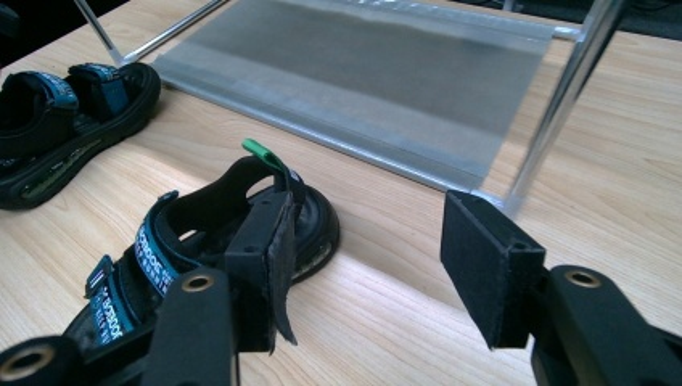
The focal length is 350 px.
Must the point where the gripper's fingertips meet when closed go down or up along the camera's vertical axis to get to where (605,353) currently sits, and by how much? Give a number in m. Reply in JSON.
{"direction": "down", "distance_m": 0.017}

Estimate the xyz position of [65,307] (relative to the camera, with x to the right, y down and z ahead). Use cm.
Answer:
(-20.1, 8.4, 25.3)

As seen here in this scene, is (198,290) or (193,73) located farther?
(193,73)

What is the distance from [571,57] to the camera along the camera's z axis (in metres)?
0.162

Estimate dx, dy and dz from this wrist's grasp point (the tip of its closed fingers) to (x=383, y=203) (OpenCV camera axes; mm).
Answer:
(26, 2, 167)

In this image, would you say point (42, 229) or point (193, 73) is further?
point (193, 73)

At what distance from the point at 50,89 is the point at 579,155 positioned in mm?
450

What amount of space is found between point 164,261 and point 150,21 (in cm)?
49.6

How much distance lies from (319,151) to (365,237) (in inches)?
3.93

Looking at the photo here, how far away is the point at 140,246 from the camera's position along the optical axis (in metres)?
0.175

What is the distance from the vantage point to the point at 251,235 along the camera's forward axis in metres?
0.077

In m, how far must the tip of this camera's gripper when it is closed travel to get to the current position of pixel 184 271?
0.106

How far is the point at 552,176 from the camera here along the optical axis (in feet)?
0.913

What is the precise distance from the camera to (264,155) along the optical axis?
18.6 centimetres

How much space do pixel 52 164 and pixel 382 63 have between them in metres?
0.340

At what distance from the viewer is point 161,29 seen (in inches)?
19.65

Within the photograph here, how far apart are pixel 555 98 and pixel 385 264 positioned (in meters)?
0.144

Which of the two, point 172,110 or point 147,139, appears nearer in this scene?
point 147,139

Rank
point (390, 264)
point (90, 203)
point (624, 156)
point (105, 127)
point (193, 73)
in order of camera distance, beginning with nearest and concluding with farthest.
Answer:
point (390, 264), point (624, 156), point (90, 203), point (105, 127), point (193, 73)

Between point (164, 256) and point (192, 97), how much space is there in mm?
277

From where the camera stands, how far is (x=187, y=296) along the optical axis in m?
0.063

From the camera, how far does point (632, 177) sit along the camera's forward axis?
270 millimetres

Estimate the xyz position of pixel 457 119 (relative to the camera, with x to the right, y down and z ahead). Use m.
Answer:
(0.109, -0.068, 0.326)

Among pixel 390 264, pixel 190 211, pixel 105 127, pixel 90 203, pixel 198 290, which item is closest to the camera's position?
pixel 198 290

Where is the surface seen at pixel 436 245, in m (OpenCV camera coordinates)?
(0.070, 0.038, 0.253)

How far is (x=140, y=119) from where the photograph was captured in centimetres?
36.1

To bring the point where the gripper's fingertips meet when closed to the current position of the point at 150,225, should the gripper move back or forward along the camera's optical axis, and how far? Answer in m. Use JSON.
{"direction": "forward", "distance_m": 0.064}
